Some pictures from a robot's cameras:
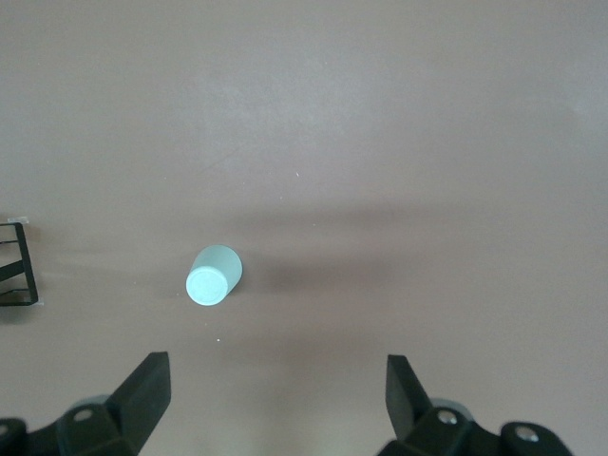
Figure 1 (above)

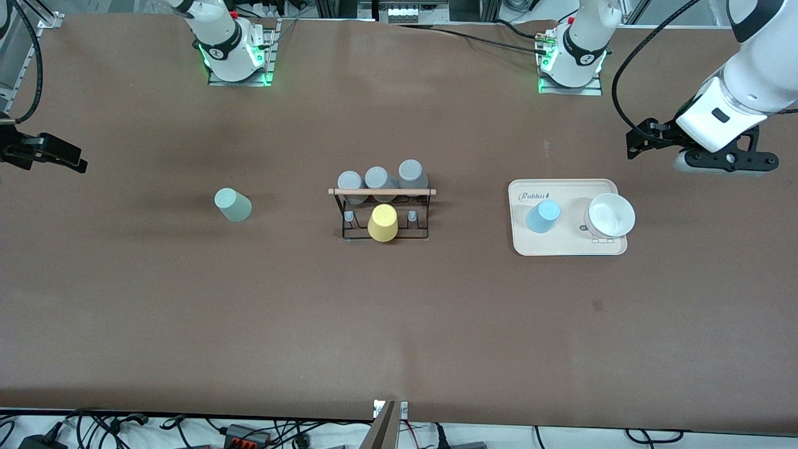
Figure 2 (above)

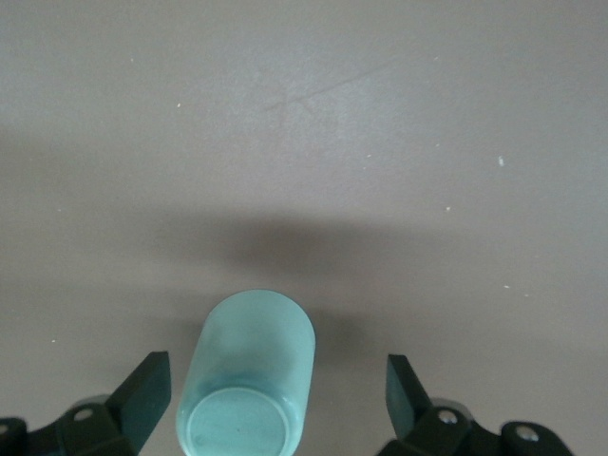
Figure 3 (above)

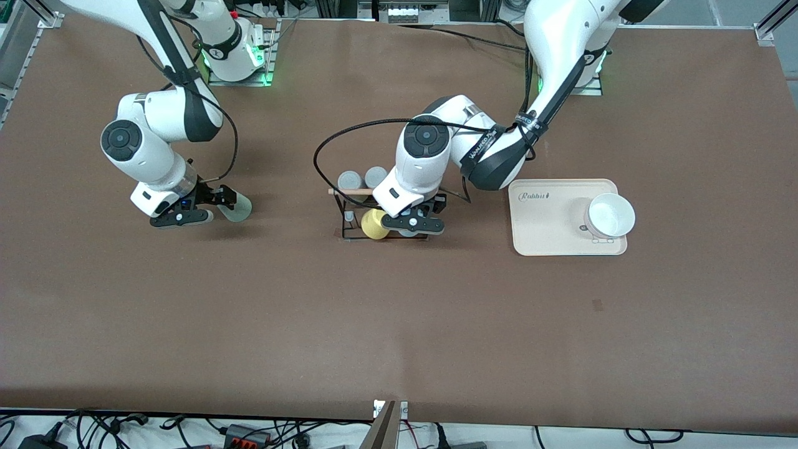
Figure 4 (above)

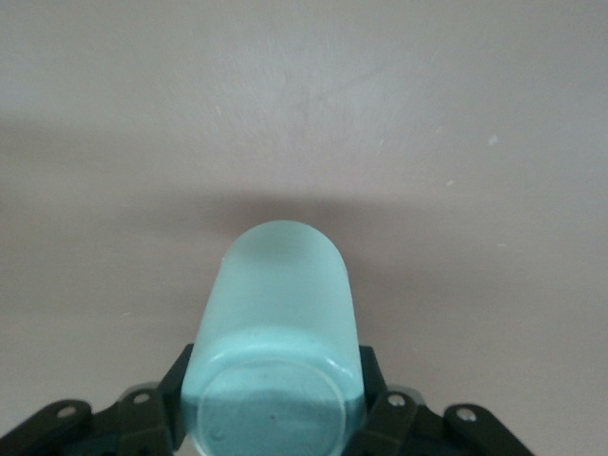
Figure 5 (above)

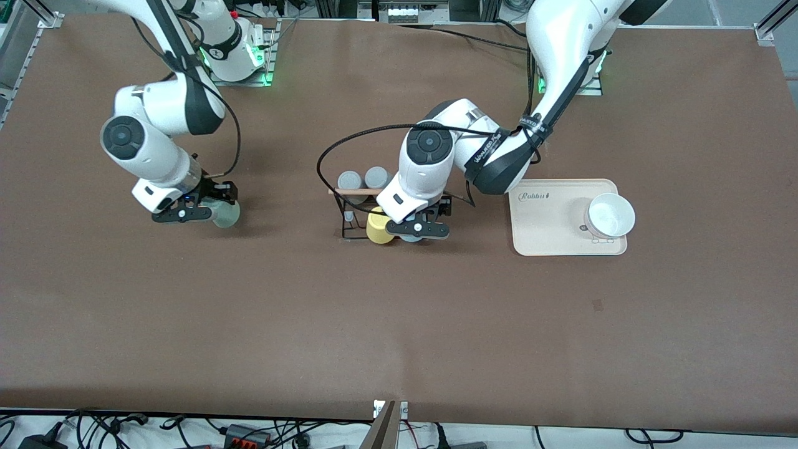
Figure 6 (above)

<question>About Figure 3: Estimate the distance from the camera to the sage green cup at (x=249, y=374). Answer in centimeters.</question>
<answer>15.2 cm.</answer>
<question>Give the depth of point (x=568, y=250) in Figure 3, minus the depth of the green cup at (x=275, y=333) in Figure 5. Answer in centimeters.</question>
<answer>12.2 cm.</answer>
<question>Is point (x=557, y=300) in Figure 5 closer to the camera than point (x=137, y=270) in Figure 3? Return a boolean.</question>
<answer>False</answer>
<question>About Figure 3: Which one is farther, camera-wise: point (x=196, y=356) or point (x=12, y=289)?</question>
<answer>Point (x=12, y=289).</answer>
